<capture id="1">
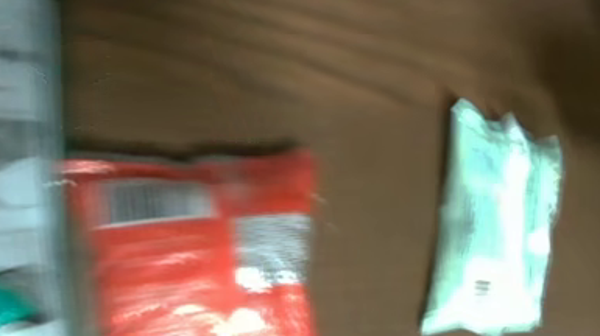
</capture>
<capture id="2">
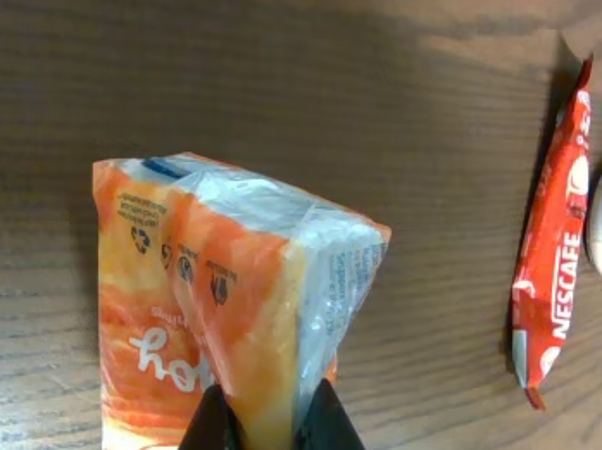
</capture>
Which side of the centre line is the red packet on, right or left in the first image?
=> Left.
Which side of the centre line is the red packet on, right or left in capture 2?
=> Right.
